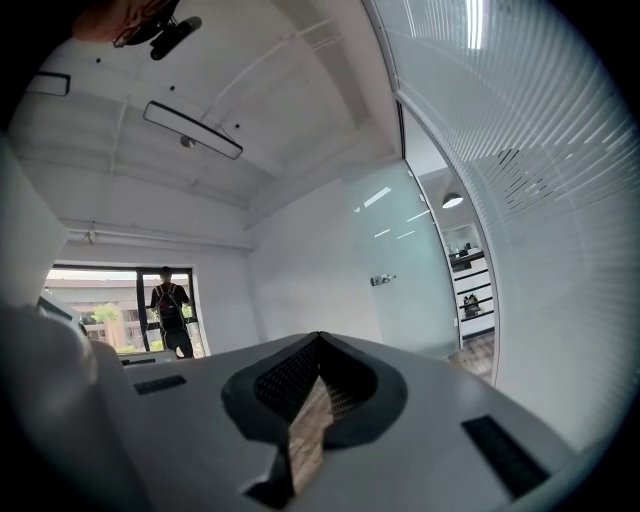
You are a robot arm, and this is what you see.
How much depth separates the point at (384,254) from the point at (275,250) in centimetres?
87 centimeters

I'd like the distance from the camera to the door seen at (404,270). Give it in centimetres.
156 centimeters

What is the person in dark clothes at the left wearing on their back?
Backpack

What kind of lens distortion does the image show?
It has a strong fisheye distortion with dark, rounded corners.

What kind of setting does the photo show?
It shows an indoor room with white walls, like an office.

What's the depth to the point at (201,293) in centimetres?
211 centimeters

